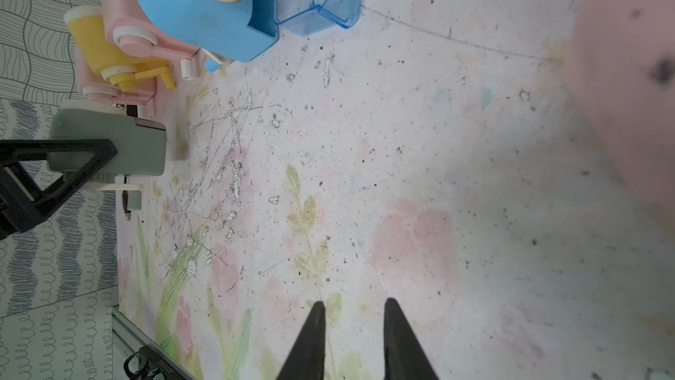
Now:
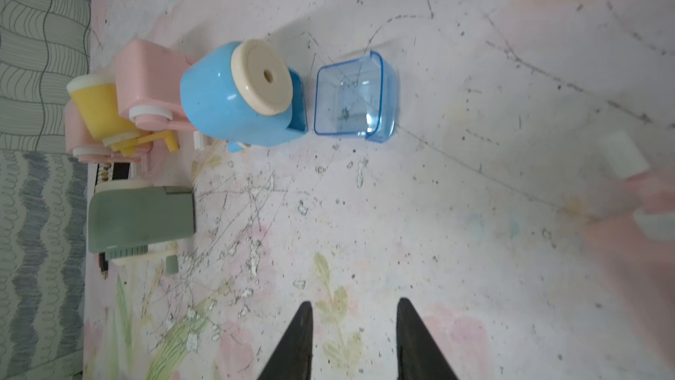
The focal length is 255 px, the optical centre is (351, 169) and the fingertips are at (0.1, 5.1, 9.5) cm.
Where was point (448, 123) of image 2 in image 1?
out of view
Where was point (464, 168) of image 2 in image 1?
[432, 37]
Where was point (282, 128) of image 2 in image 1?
[243, 24]
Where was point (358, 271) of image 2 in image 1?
[325, 178]
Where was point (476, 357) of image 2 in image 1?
[439, 253]
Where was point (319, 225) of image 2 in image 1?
[290, 136]
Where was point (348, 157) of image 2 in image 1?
[315, 56]
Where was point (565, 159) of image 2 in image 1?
out of view
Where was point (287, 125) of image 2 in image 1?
[249, 21]
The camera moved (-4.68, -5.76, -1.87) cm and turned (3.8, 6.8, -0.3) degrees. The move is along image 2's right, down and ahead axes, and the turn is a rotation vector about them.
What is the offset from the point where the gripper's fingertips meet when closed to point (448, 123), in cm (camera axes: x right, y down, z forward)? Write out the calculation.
Match in image 1: out of view, so can't triangulate
Estimated depth ≈ 17.5 cm
Right of the camera ≈ 6.7 cm
Down from the camera ≈ -2.9 cm
From the fingertips = (right, down, depth) - fingertips = (6.7, -2.9, 17.5) - (0.1, 5.1, 9.5) = (6.6, -8.0, 8.0) cm
Between the fingers? no
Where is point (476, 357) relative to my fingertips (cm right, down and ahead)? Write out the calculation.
Match in image 1: (439, 253)
Lens distortion: small, but non-square pixels can throw off triangulation
Estimated depth ≈ 16.0 cm
Right of the camera ≈ 7.9 cm
Down from the camera ≈ 11.0 cm
From the fingertips = (right, down, depth) - fingertips = (7.9, 11.0, 16.0) - (0.1, 5.1, 9.5) = (7.8, 5.9, 6.5) cm
Between the fingers? no
